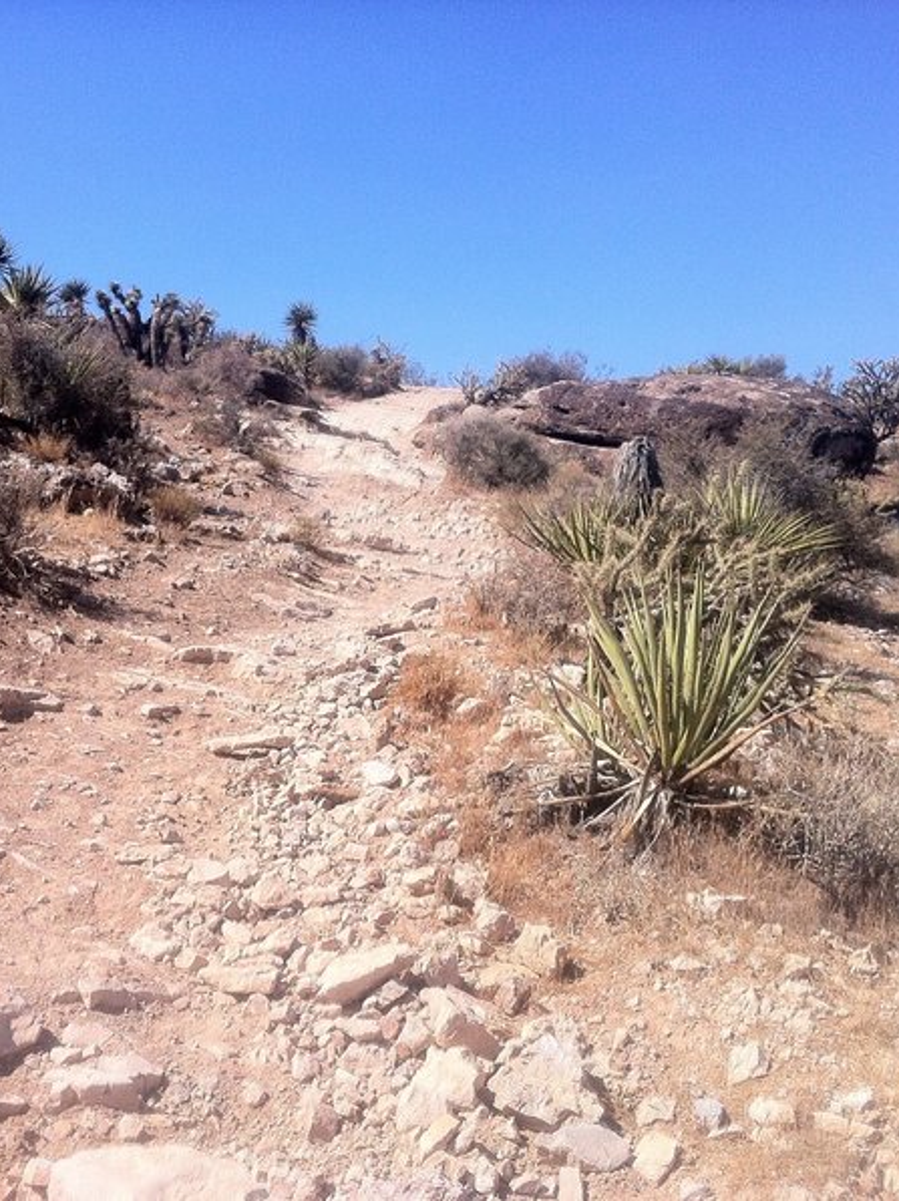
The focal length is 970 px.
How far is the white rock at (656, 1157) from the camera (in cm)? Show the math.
Edge pixels: (673, 1135), (638, 1176)
True span: about 14.6 cm
Span in the image = sqrt((673 - 638)^2 + (1176 - 1135)^2) = 54 px
Distance = focal length * true span / span in the image = 970 * 14.6 / 54 = 262.3 cm
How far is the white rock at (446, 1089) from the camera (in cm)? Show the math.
Edge pixels: (401, 1091), (482, 1091)
True span: about 23.4 cm
Span in the image = 482 - 401 = 81 px
Distance = focal length * true span / span in the image = 970 * 23.4 / 81 = 280.2 cm
